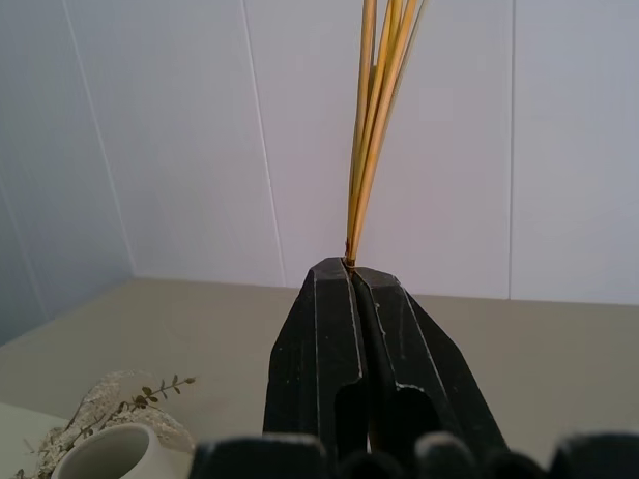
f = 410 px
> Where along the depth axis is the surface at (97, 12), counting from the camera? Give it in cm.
~78.2 centimetres
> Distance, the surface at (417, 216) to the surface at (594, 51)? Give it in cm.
~31.2 centimetres
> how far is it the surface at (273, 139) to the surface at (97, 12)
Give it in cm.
~44.6 centimetres
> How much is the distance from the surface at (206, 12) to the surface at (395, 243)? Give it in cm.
~51.2 centimetres
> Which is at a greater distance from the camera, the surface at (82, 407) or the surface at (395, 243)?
the surface at (395, 243)
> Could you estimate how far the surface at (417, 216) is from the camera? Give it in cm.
~66.1 centimetres
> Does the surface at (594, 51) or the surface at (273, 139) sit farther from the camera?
the surface at (273, 139)
